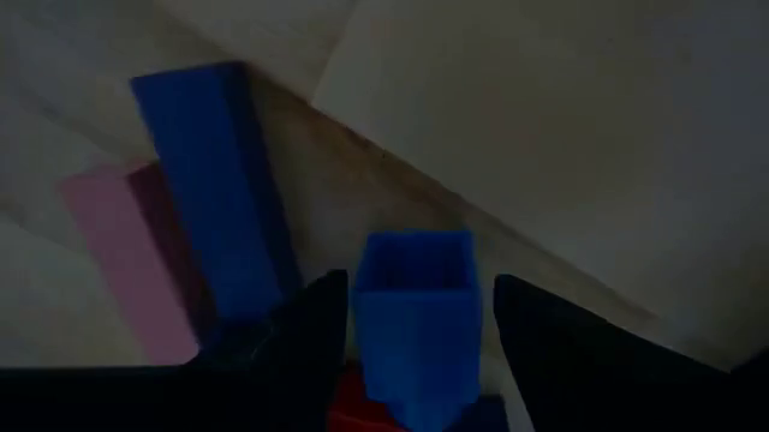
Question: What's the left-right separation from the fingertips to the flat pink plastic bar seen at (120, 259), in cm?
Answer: 9.3 cm left, roughly.

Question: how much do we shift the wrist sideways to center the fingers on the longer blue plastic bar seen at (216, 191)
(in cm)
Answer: Close to 5.7 cm left.

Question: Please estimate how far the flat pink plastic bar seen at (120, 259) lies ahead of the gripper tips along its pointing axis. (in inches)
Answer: Close to 0.5 in.

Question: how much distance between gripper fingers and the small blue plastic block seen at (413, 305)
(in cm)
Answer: approx 1.1 cm

